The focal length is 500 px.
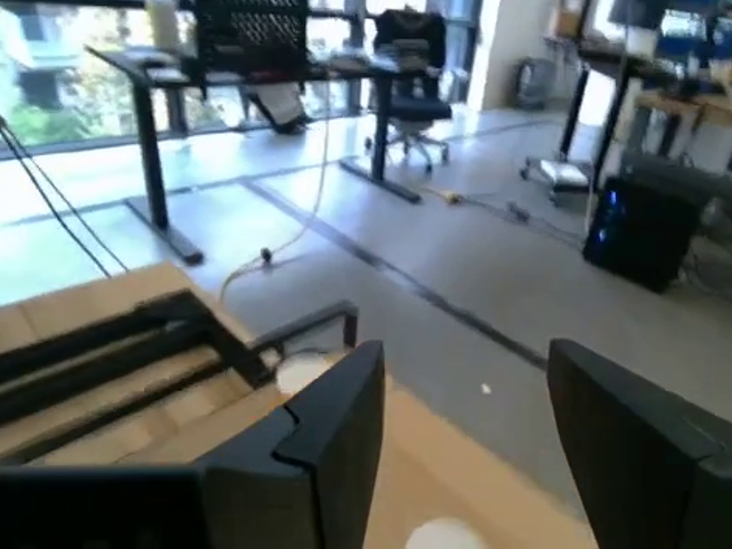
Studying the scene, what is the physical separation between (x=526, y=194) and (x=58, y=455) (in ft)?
10.859

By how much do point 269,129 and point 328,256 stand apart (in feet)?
6.491

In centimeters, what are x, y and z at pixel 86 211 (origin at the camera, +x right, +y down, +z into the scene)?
(-136.3, -31.0, 264.0)

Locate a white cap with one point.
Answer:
(441, 538)

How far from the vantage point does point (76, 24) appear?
10.467 feet

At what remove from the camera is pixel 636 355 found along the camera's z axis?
1.931 metres

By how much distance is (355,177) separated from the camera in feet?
11.112

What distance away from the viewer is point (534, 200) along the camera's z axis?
3.293 metres

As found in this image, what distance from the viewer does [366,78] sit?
2527 mm

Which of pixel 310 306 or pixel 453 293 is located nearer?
pixel 310 306

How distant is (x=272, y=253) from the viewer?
2438 mm

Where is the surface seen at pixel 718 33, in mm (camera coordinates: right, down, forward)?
(2037, -1401, 2653)

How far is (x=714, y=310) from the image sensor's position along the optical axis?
2.259 metres

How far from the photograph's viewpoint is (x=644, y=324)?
6.952 ft

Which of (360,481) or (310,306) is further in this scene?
(310,306)

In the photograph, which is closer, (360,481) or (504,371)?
(360,481)

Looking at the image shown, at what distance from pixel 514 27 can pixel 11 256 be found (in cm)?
430.9

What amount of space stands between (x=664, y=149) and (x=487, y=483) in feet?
10.950
